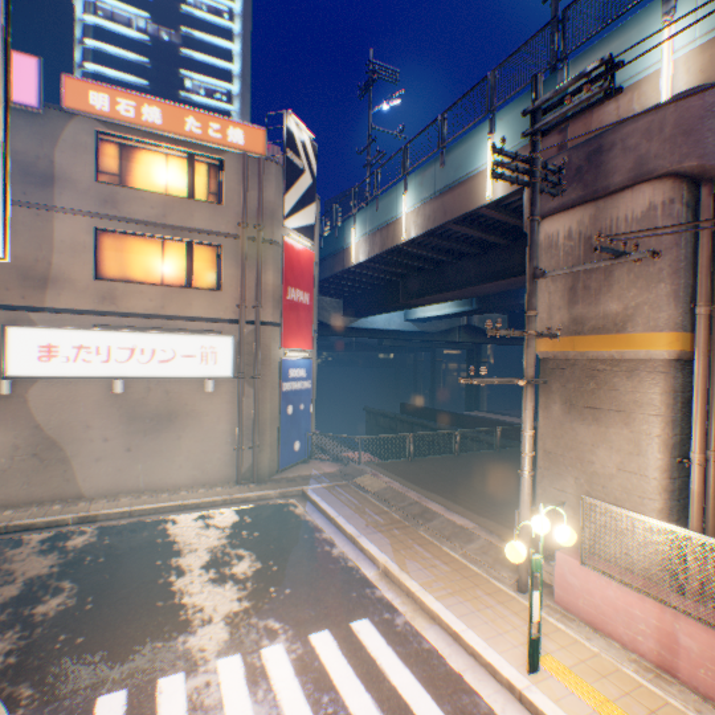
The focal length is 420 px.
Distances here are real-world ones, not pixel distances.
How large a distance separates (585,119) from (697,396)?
6.81 m

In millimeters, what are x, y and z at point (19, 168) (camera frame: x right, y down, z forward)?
(-9673, -5416, 12967)

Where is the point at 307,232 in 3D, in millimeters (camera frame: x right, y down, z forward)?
(-2052, -5309, 18294)

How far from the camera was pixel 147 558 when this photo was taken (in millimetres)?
10000

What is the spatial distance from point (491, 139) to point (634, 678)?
42.8ft

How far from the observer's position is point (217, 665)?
647 cm

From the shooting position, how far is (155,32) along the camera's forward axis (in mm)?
39840

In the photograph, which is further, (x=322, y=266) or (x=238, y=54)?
(x=238, y=54)

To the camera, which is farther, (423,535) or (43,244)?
(43,244)

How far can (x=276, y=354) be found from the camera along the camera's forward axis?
16222 millimetres

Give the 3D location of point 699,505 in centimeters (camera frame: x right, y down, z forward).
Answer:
(611, 263, 712)

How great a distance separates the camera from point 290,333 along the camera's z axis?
56.0ft

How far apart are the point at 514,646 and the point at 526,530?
2.08 m

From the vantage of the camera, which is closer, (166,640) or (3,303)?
(166,640)

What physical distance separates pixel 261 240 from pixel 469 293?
10122 millimetres

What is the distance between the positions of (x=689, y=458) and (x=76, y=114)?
18256 mm

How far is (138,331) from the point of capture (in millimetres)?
13970

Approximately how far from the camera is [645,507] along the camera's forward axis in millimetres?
7534

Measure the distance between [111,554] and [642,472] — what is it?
11661mm

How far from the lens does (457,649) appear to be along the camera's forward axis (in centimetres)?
668

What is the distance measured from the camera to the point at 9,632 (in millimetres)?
7358

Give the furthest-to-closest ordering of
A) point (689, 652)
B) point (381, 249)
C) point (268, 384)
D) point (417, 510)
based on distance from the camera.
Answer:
point (381, 249) → point (268, 384) → point (417, 510) → point (689, 652)

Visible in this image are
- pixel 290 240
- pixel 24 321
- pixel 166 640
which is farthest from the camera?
pixel 290 240
